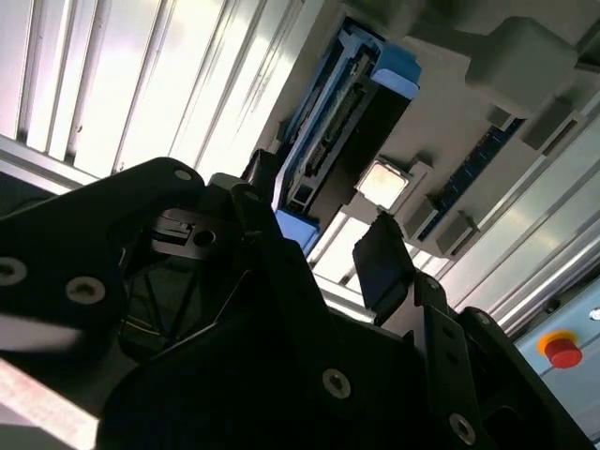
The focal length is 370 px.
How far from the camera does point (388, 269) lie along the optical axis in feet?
0.419

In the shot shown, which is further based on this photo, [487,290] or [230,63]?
[487,290]

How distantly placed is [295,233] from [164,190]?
0.079 m

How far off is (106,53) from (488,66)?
10.46 inches

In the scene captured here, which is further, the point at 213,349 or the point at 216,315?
the point at 216,315

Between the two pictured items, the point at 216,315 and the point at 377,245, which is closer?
the point at 216,315

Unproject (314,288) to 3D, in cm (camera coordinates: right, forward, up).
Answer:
(0.4, 8.3, -1.5)

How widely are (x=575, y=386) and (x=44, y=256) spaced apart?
1.733 feet

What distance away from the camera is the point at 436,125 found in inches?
11.31

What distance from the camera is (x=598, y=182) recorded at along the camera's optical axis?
319 millimetres

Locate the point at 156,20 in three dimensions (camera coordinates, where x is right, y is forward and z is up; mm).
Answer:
(-102, 265, 146)

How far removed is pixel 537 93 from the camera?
5.57 inches

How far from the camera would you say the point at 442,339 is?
88 millimetres

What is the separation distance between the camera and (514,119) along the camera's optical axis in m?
0.264

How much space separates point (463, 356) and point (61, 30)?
33.0cm

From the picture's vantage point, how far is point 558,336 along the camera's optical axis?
0.367 meters

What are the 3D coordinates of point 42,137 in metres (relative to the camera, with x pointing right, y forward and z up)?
(-0.217, 0.313, 0.073)

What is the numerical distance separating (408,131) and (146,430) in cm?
28.0

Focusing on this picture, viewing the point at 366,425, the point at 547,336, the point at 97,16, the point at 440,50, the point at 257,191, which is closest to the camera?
the point at 366,425

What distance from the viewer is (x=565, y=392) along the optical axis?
419mm

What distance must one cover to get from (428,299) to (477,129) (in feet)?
0.743

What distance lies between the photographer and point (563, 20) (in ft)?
0.813

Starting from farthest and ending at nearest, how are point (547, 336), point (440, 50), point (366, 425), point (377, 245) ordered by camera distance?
point (547, 336)
point (440, 50)
point (377, 245)
point (366, 425)
